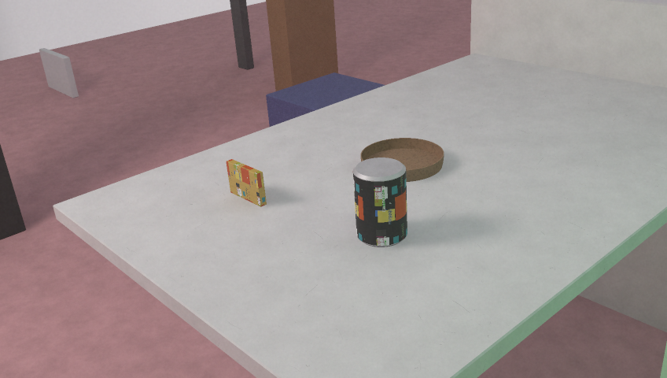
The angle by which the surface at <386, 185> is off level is 90 degrees.
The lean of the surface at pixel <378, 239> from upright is 0 degrees.
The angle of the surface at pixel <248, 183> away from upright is 0 degrees.
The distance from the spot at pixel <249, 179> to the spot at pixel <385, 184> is 27.4 centimeters.
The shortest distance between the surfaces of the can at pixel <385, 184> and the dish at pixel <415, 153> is 14.2 centimeters.
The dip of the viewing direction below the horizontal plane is 26 degrees.
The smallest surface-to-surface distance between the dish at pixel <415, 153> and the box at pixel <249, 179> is 19.0 centimeters.
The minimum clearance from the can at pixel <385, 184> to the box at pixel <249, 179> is 18.1 centimeters.
